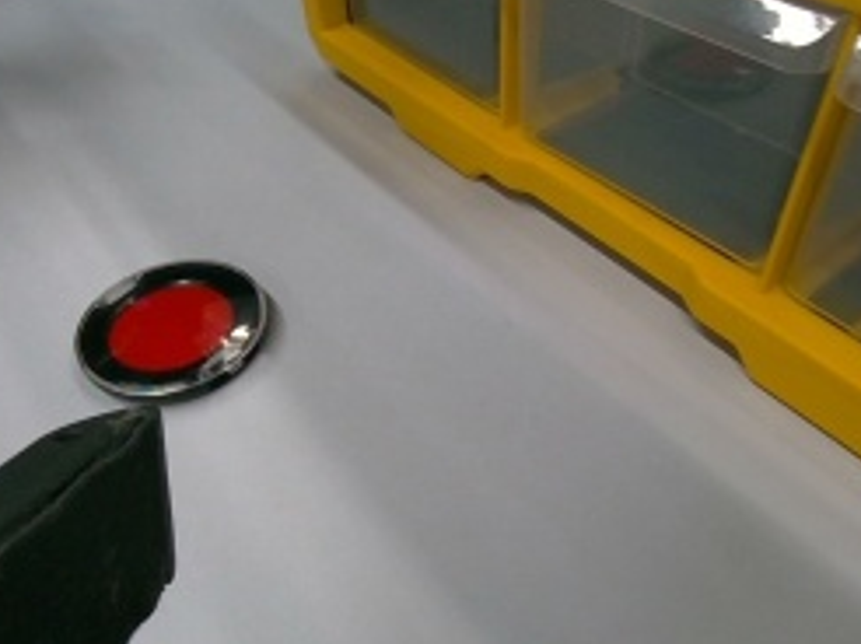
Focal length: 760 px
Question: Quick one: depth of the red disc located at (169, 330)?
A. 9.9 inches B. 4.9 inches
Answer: A

